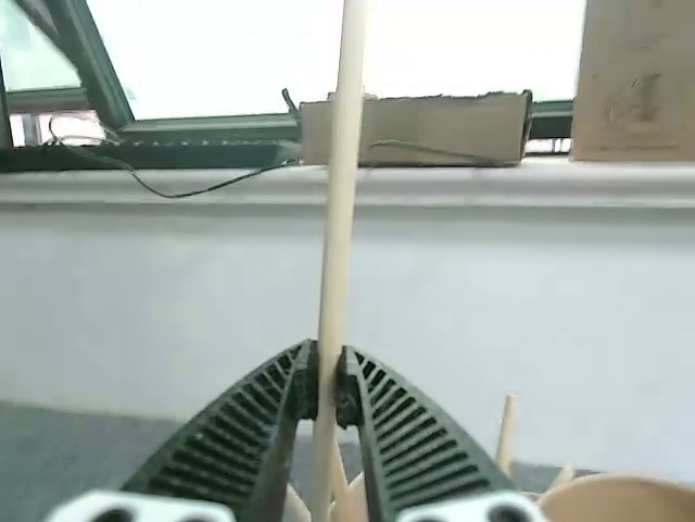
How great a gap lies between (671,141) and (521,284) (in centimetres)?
15.6

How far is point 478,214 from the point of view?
411mm

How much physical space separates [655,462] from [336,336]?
432 mm

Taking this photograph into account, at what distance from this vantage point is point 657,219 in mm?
380

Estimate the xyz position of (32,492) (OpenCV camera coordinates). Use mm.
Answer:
(-293, 205, 434)

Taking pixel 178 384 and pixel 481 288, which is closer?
pixel 481 288

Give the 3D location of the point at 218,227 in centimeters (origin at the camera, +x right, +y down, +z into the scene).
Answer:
(-13.7, -3.2, 47.3)

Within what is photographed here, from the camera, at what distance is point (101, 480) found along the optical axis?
44.9cm

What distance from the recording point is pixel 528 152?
421mm

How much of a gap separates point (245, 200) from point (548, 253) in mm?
267

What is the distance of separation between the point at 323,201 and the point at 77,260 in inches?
11.44

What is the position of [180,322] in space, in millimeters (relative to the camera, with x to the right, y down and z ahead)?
(-188, 63, 511)

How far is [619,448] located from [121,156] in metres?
0.538

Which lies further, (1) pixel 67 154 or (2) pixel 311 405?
(1) pixel 67 154

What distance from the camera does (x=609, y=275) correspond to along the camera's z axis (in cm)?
40.0

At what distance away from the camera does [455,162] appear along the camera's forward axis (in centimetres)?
38.5

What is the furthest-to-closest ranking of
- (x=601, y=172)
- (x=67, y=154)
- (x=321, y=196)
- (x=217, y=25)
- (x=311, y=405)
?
(x=217, y=25) > (x=67, y=154) > (x=321, y=196) > (x=601, y=172) > (x=311, y=405)

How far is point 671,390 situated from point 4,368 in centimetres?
70.8

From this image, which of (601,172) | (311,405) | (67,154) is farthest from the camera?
(67,154)

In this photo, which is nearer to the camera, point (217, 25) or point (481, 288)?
point (481, 288)

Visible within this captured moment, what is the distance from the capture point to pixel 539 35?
1.688 feet

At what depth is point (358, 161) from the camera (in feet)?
1.339

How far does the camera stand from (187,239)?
485 millimetres
